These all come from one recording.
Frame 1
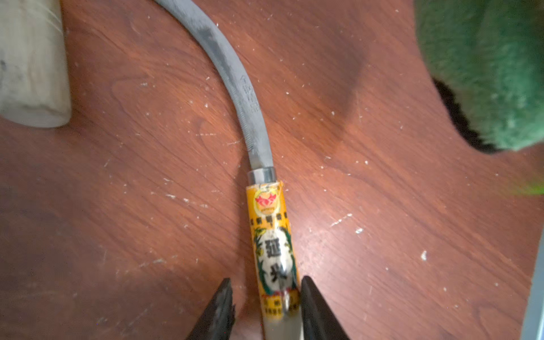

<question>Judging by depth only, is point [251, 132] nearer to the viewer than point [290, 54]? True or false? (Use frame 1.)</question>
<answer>True.</answer>
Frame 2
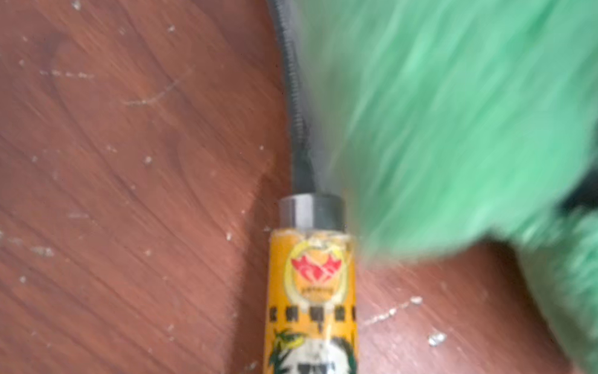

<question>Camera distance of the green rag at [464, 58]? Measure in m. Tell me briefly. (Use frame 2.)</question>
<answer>Estimated at 0.054 m.</answer>
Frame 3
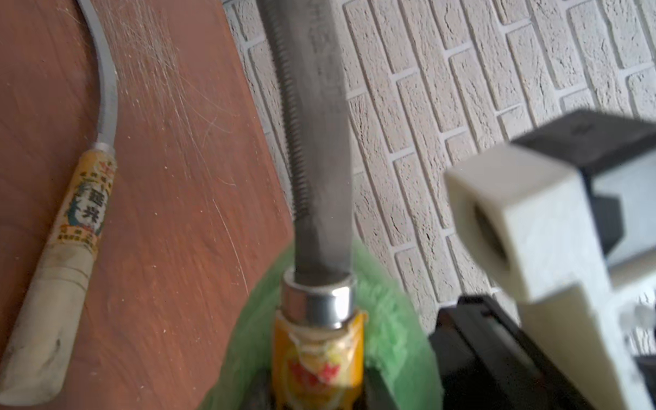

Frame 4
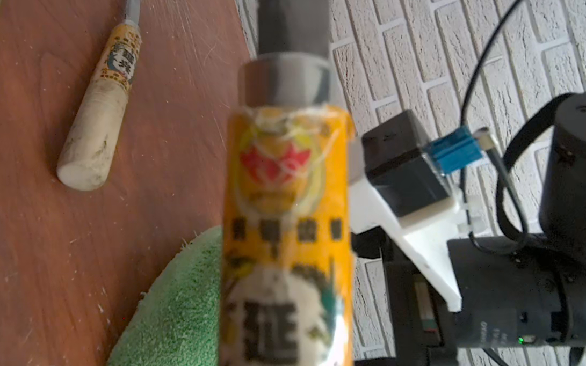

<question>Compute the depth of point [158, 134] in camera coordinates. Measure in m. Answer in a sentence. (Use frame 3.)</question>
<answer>That's 0.310 m.</answer>
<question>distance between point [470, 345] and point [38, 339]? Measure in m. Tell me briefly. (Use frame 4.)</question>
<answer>0.217 m</answer>
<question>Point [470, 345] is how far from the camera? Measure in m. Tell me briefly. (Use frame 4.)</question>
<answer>Around 0.212 m.</answer>
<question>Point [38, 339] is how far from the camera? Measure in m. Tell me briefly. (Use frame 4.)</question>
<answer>About 0.156 m from the camera.</answer>
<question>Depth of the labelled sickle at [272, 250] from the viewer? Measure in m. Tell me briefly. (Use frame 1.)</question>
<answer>Estimated at 0.091 m.</answer>
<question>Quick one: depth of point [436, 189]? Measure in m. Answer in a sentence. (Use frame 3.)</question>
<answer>The camera is 0.623 m from point [436, 189].</answer>
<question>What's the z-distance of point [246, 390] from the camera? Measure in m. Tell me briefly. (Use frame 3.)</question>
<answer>Close to 0.092 m.</answer>
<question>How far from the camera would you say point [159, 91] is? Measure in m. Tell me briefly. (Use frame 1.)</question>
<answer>0.118 m from the camera.</answer>
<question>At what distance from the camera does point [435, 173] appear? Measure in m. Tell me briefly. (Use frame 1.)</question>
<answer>0.154 m, roughly.</answer>
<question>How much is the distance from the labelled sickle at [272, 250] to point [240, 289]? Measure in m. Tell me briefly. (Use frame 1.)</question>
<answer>Best guess: 0.038 m.</answer>
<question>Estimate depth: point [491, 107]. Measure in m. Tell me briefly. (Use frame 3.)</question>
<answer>Somewhere near 0.591 m.</answer>
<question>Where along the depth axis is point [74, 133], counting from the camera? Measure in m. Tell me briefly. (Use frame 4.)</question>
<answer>Somewhere near 0.183 m.</answer>
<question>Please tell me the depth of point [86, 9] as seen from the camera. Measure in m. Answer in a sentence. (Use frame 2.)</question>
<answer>That's 0.110 m.</answer>
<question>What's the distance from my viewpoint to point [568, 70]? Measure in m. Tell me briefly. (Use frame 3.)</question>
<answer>Looks like 0.567 m.</answer>
